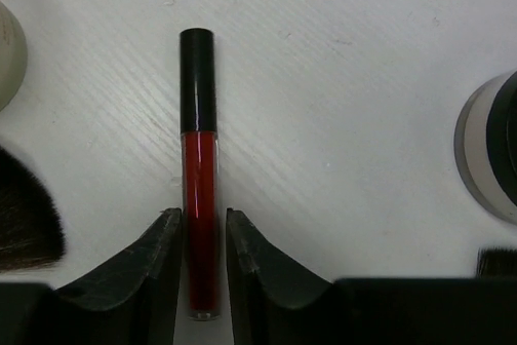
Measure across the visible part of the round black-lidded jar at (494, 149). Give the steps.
Real size ≈ 4.9 cm
Edge pixels: (494, 79), (494, 214)
Apparent size = 214 − 79 = 135 px
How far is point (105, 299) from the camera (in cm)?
6.9
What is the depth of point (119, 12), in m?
0.157
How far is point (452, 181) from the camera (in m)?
0.152
